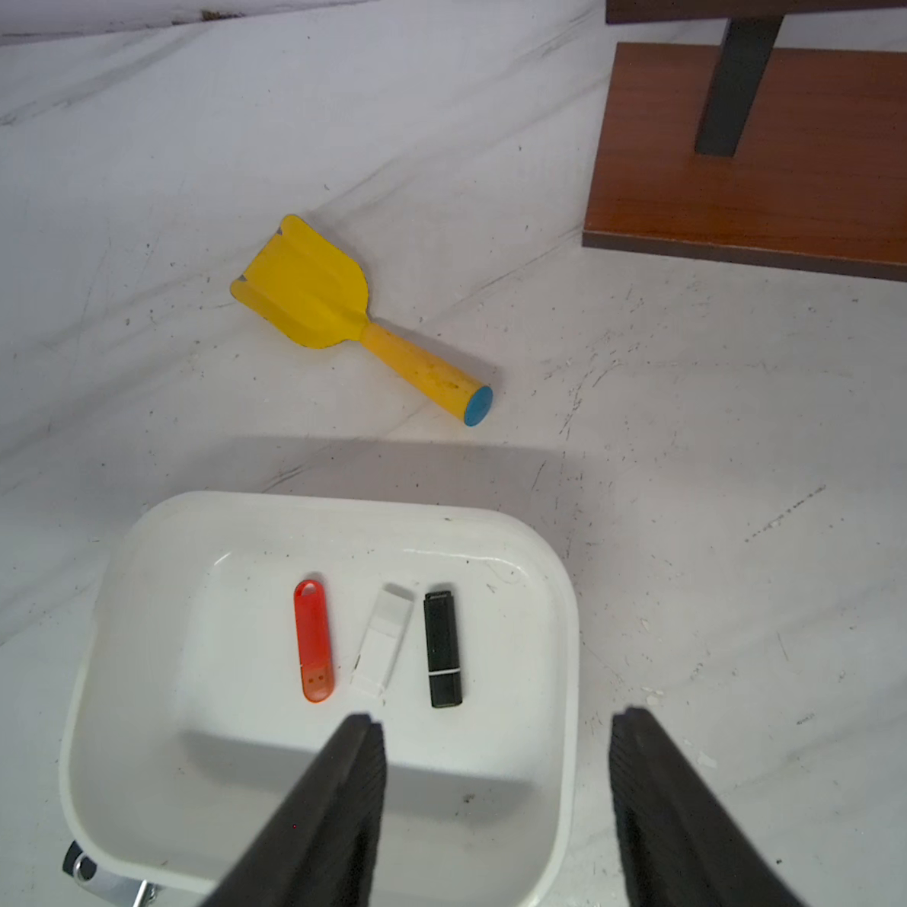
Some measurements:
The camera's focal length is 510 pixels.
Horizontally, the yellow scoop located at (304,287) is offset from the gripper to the left.
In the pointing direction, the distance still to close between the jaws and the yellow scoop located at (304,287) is 0.309 m.
